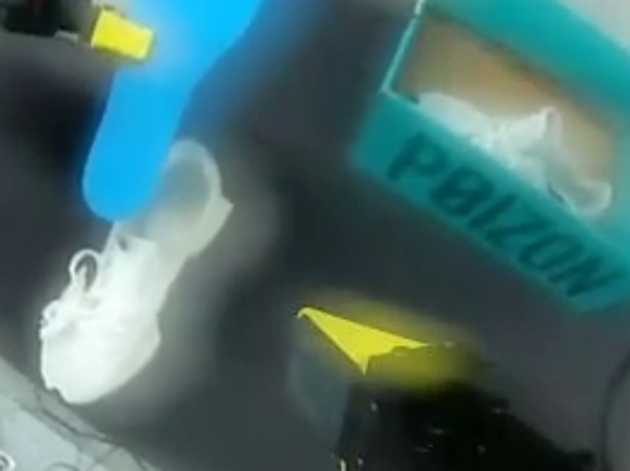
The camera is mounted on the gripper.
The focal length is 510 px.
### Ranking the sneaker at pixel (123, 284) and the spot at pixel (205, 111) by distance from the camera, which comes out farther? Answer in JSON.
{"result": "spot at pixel (205, 111)"}

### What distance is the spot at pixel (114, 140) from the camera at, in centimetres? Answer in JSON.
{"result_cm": 33.8}

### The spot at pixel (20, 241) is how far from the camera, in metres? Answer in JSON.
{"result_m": 0.512}

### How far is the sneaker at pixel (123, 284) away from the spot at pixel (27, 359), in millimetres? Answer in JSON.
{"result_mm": 177}

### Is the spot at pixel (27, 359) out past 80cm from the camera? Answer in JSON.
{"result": false}

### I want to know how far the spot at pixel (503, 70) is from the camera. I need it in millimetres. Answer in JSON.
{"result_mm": 703}

